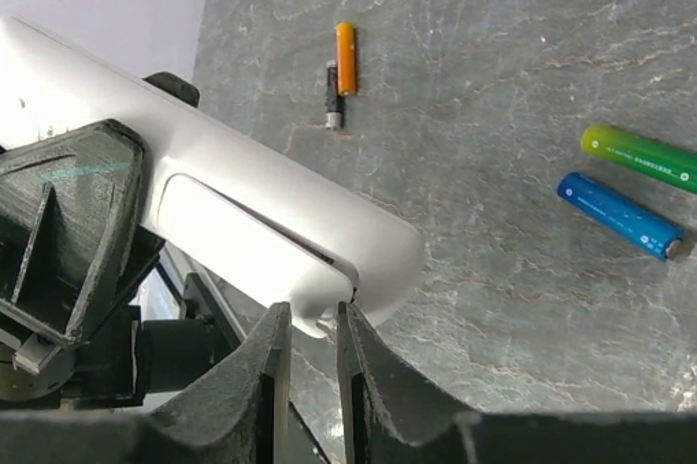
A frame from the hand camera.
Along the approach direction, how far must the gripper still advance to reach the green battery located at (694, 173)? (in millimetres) 30 millimetres
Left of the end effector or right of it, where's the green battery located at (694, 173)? right
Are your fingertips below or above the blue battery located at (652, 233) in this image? below
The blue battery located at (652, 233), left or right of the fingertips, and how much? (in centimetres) 10.3 centimetres to the right
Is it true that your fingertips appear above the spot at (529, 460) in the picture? yes
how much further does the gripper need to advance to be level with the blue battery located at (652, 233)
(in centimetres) 2.3 centimetres
